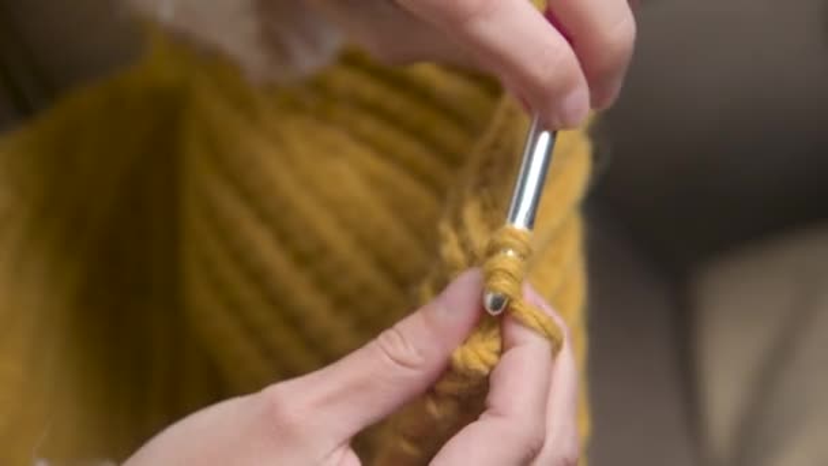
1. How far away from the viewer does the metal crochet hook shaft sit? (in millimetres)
458 millimeters.
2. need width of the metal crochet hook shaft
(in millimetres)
8 millimeters.
